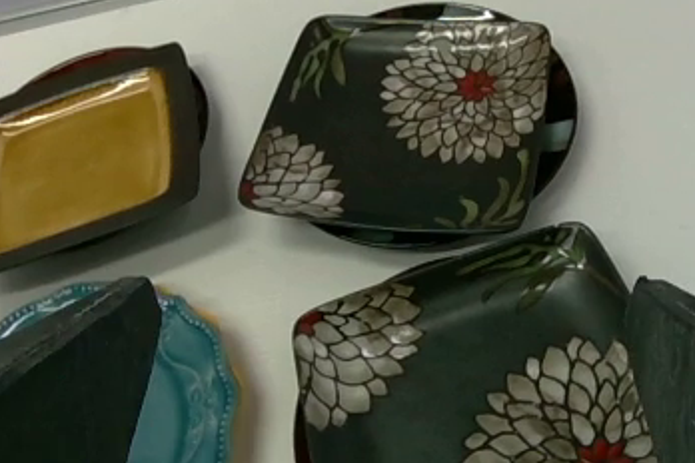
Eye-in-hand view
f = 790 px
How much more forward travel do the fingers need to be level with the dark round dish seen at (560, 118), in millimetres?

296 mm

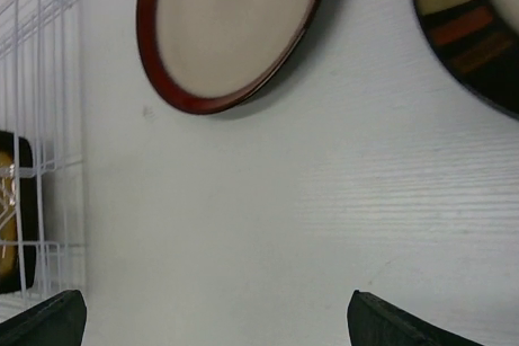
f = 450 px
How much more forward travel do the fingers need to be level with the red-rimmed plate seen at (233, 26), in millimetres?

270 mm

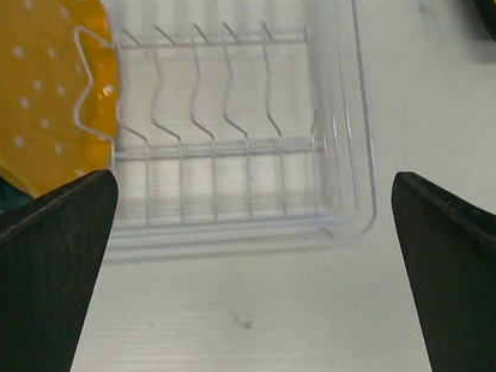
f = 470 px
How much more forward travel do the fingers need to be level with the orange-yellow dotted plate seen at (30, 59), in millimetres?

159 mm

